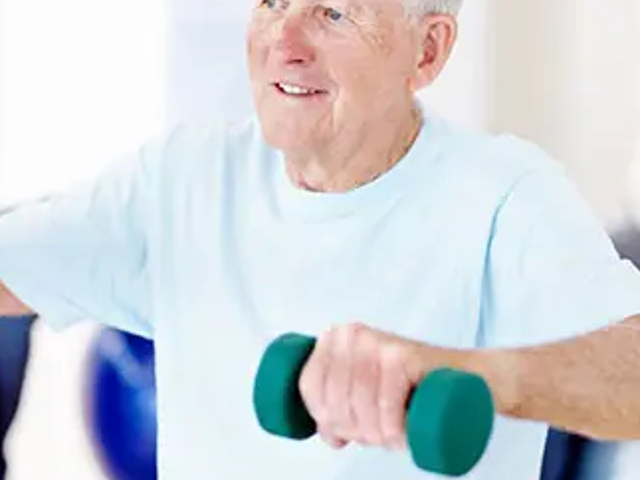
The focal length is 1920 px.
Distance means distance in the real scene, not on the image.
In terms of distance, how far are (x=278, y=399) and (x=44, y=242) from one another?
54 centimetres

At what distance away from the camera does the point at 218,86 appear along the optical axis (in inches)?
115

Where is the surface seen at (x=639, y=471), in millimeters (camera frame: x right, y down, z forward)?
(432, 313, 2608)

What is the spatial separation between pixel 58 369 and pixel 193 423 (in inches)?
123

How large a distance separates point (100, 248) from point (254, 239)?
15cm

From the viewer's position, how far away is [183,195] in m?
1.67

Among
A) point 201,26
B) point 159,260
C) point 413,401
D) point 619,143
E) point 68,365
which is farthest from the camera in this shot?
point 619,143

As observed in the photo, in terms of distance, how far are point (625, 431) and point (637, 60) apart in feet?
14.8

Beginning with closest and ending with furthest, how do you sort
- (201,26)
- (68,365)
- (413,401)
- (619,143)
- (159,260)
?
(413,401), (159,260), (201,26), (68,365), (619,143)

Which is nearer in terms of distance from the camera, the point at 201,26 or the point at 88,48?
the point at 201,26

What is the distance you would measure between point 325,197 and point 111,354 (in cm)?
142

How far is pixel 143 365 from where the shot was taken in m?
2.91

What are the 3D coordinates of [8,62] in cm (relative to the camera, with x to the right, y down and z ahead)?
(-90, -52, 557)

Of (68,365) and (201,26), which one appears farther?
(68,365)

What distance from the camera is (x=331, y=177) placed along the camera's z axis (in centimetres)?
160

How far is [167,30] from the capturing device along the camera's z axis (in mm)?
2991

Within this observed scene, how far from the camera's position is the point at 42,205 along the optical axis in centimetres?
170

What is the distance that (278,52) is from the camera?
1.54m

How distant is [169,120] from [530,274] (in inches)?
62.3

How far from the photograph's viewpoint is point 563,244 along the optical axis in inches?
57.3

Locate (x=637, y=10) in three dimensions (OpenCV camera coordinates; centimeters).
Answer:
(96, -69, 575)

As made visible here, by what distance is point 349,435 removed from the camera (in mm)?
1195

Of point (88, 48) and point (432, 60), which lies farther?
point (88, 48)
